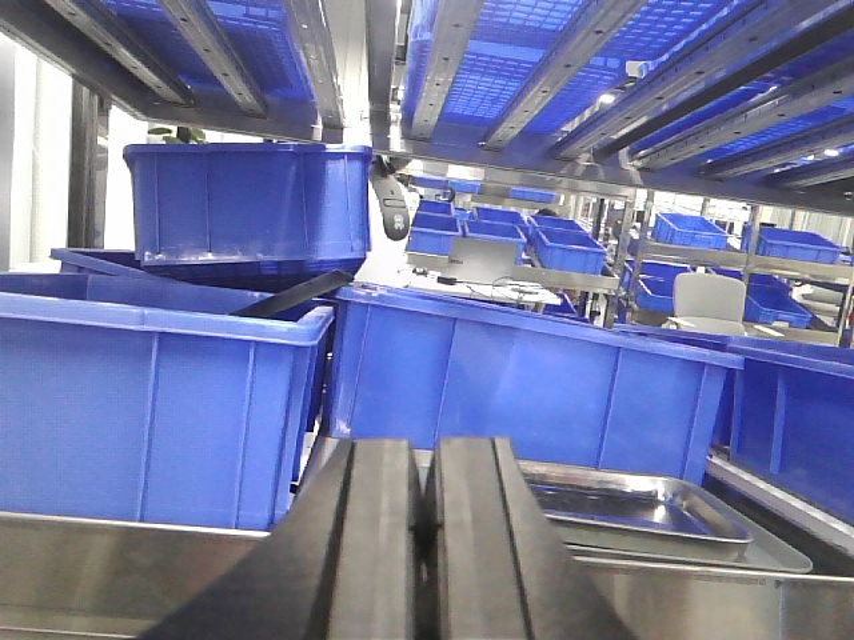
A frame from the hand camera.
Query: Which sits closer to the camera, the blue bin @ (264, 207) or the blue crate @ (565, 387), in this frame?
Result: blue crate
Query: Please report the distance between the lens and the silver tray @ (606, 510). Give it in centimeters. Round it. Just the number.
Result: 68
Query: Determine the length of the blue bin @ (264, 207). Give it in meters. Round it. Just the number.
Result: 0.33
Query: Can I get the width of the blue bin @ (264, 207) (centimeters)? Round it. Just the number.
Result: 19
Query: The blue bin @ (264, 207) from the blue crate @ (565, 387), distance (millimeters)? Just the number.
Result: 505
